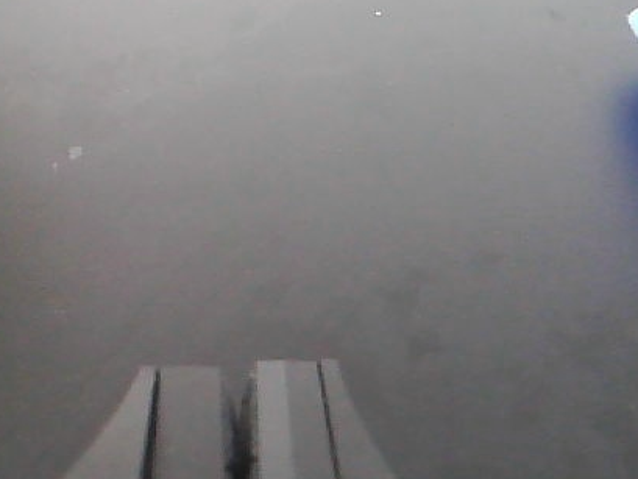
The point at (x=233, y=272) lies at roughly 34.9 cm from the camera.
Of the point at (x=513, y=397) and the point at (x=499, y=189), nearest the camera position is the point at (x=513, y=397).
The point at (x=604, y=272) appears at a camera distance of 35.2 cm.
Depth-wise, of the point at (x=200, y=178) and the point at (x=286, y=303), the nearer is the point at (x=286, y=303).
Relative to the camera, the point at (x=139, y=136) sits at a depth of 44.4 cm.
